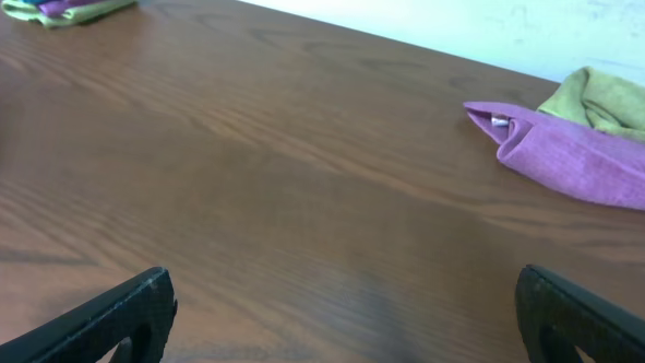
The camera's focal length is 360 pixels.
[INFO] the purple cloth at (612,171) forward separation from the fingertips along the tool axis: 278 mm
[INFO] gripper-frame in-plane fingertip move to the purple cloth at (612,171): 298 mm right / 95 mm down
